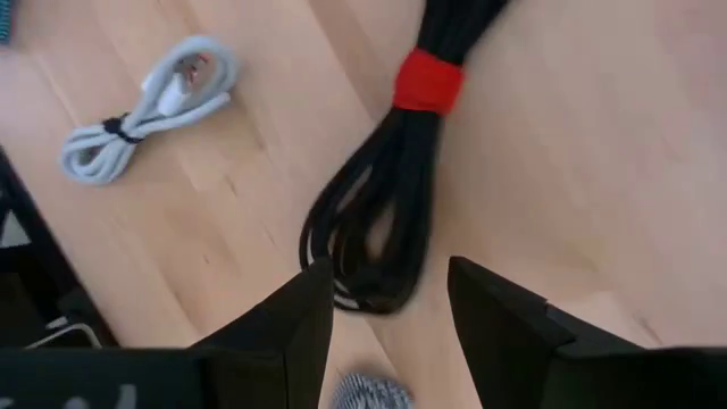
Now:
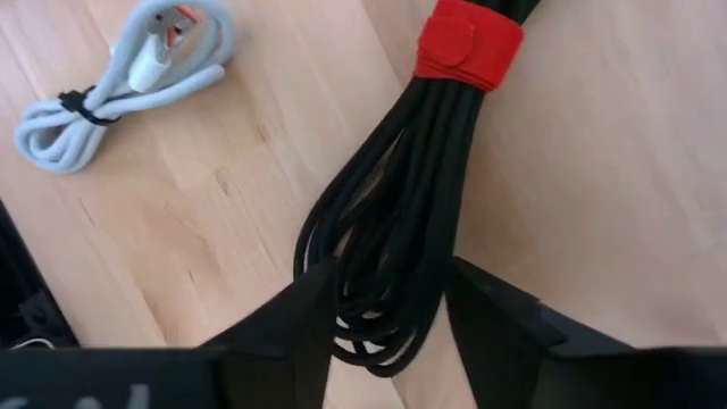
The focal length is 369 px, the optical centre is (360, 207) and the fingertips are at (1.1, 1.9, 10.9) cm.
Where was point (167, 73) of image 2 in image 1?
[187, 100]
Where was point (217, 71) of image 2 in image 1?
[225, 97]
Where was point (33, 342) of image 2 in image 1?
[69, 330]
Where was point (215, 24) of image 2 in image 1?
[222, 62]
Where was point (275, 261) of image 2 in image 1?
[278, 247]
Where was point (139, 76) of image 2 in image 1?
[166, 104]
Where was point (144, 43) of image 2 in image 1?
[171, 80]
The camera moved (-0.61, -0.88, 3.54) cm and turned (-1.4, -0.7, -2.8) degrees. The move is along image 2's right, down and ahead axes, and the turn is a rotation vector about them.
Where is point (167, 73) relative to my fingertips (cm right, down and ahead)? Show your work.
Match in image 1: (187, 100)
Lens distortion: small
With the camera's turn undone = (187, 100) rotated by (1.4, 0.7, 2.8) degrees = (197, 83)
Shift in x = 197 − 167 = 30 px
Pixels from centre = 197 − 360 = -163 px
Depth = (focal length × move right − pixels from centre × move ahead) ÷ shift = (369 × (-0.61) − (-163) × 3.54) ÷ 30 = (-225.09 − (-577.02)) ÷ 30 = 351.93 ÷ 30 = 11.7 cm
Right of the camera = (x − centre x) × depth ÷ focal length = (167 − 360) × 11.7 ÷ 369 = -6.1 cm
Down from the camera = (y − centre y) × depth ÷ focal length = (73 − 207) × 11.7 ÷ 369 = -4.2 cm
Offset = (right, down, depth) − fingertips = (-6.1, -4.2, 11.7) − (1.1, 1.9, 10.9) = (-7.2, -6.1, 0.8) cm
If I closed now, would that point be between the fingertips? no
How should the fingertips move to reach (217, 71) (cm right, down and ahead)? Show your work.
Match in image 1: (225, 97)
Lens distortion: small
With the camera's turn undone = (225, 97) rotated by (1.4, 0.7, 2.8) degrees = (235, 81)
Shift in x = 235 − 217 = 18 px
Pixels from centre = 235 − 360 = -125 px
Depth = (focal length × move right − pixels from centre × move ahead) ÷ shift = (369 × (-0.61) − (-125) × 3.54) ÷ 18 = (-225.09 − (-442.5)) ÷ 18 = 217.41 ÷ 18 = 12.1 cm
Right of the camera = (x − centre x) × depth ÷ focal length = (217 − 360) × 12.1 ÷ 369 = -4.7 cm
Down from the camera = (y − centre y) × depth ÷ focal length = (71 − 207) × 12.1 ÷ 369 = -4.5 cm
Offset = (right, down, depth) − fingertips = (-4.7, -4.5, 12.1) − (1.1, 1.9, 10.9) = (-5.8, -6.4, 1.2) cm
If I closed now, would that point be between the fingertips? no
